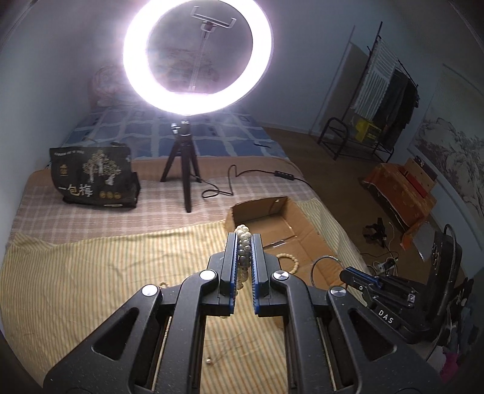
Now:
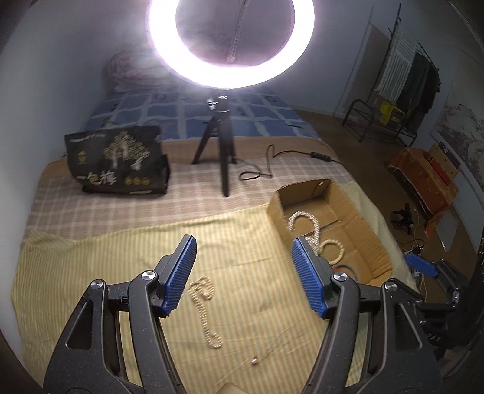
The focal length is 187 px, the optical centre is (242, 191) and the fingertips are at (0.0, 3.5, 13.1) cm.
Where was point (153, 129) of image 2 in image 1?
[124, 149]
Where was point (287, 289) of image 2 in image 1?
[240, 297]
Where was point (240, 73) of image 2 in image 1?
[200, 101]
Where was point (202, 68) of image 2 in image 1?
[167, 96]
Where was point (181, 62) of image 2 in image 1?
[150, 90]
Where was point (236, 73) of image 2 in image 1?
[196, 101]
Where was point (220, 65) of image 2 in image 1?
[182, 93]
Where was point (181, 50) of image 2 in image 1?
[149, 80]
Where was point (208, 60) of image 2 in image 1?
[171, 89]
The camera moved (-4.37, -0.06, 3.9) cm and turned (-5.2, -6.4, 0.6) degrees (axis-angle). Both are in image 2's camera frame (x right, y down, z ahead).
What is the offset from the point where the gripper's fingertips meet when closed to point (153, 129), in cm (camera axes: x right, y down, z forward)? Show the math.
Match in image 1: (124, 149)
Lens distortion: too large to triangulate
Estimated depth ≈ 28.8 cm
Right of the camera ≈ -15.6 cm
Down from the camera ≈ -10.8 cm
Offset = (right, down, depth) − fingertips = (-15.6, -10.8, 28.8) − (0.0, 3.5, 13.1) = (-15.6, -14.3, 15.7) cm
Would the fingertips close on that exact spot? no
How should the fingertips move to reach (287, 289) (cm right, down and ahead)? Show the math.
Match in image 1: (240, 297)
Lens distortion: too large to triangulate
Estimated depth ≈ 27.8 cm
Right of the camera ≈ 7.6 cm
Down from the camera ≈ 16.6 cm
Offset = (right, down, depth) − fingertips = (7.6, 16.6, 27.8) − (0.0, 3.5, 13.1) = (7.6, 13.1, 14.7) cm
Would the fingertips close on that exact spot? no
